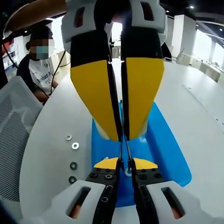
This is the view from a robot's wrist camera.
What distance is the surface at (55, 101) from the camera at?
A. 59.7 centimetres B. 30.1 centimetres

B

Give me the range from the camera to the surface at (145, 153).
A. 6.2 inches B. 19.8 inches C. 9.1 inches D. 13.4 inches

A

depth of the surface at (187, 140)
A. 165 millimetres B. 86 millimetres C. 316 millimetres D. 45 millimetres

A

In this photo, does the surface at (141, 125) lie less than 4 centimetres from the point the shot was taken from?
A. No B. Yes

A

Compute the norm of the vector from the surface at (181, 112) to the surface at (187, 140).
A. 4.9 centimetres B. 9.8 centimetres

B

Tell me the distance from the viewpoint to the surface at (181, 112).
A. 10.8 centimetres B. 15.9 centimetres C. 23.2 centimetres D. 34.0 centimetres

C

